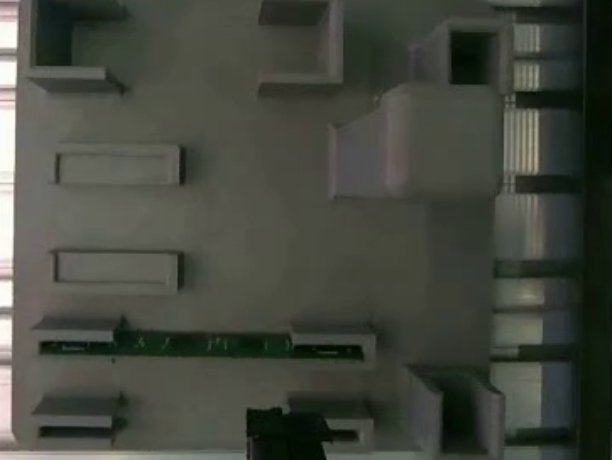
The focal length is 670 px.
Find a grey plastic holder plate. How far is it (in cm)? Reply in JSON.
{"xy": [174, 208], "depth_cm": 29.9}
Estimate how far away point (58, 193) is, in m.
0.298
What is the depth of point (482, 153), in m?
0.164
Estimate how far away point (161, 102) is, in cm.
29.9
